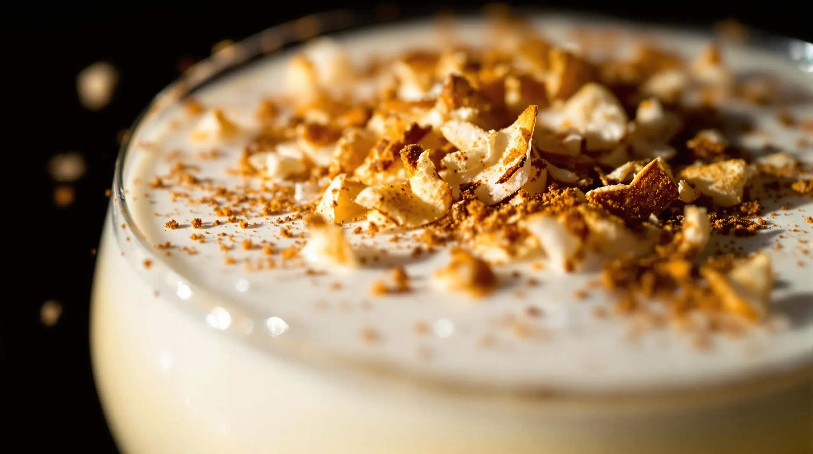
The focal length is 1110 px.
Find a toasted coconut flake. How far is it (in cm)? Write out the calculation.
Location: (585, 237)
Edges: (522, 224), (655, 241)
Apparent size = √((655 − 522)² + (241 − 224)²) = 134 px
Real size ≈ 1.3 cm
Distance = focal length × real size / apparent size = 1110 × 1.3 / 134 = 10.8 cm
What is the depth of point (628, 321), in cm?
10.2
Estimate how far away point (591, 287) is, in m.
0.105
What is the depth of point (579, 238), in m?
0.106
